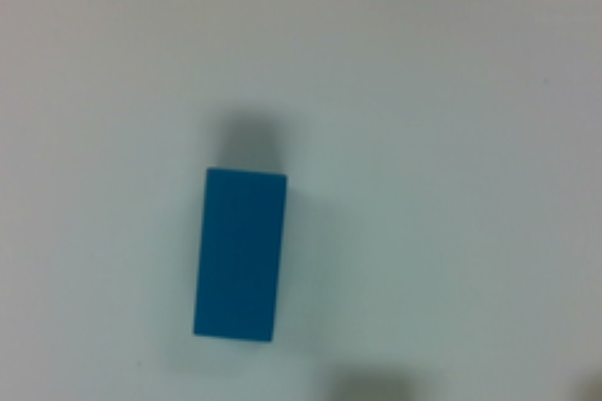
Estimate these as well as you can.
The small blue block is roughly 3 cm across.
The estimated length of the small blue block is 6 cm.
